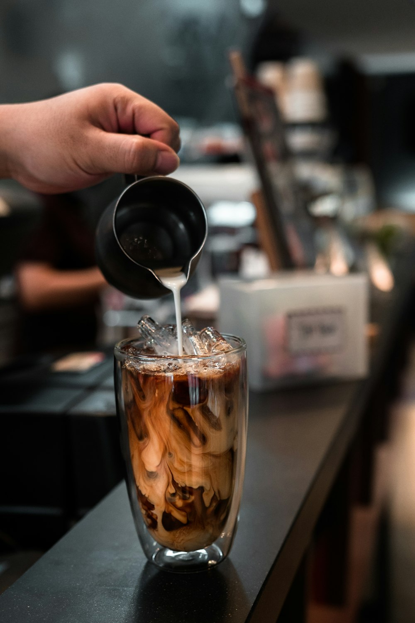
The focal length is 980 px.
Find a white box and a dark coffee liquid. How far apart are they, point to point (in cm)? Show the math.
White box: pixel (299, 326), depth ≈ 104.7 cm
Dark coffee liquid: pixel (184, 448), depth ≈ 63.4 cm
Gap across the image ≈ 13.5 cm
Depth gap = 104.7 - 63.4 = 41.3 cm
Distance = √(gap across the image² + depth gap²) = √(13.5² + 41.3²) = 43.5 cm
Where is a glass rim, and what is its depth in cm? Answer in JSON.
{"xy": [180, 357], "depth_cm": 63.4}
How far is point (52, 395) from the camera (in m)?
0.984
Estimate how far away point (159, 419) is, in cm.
63.6
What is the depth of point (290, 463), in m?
0.840
